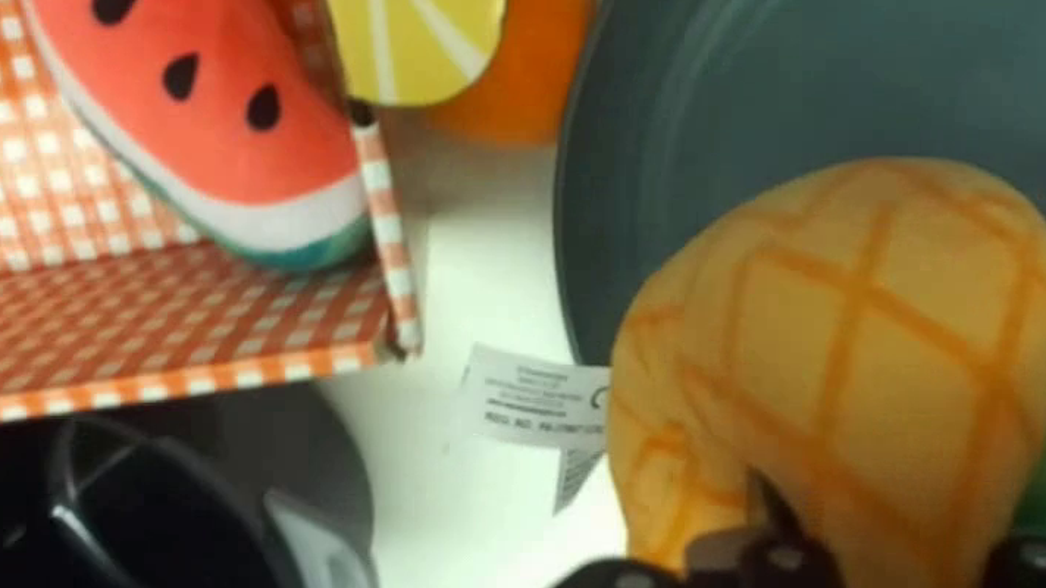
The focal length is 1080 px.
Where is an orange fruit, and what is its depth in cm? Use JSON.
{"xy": [503, 113], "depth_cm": 25.5}
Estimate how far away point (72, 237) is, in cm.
31.4
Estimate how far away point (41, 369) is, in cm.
23.6
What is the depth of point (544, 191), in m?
0.304
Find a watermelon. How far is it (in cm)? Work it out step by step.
Pixel: (177, 69)
Edges: (76, 111), (265, 1)
Apparent size = sqrt((265 - 76)^2 + (111 - 1)^2) = 219 px
Physical size ≈ 5.0 cm
Distance from the camera = focal length * physical size / apparent size = 1080 * 5.0 / 219 = 24.7 cm
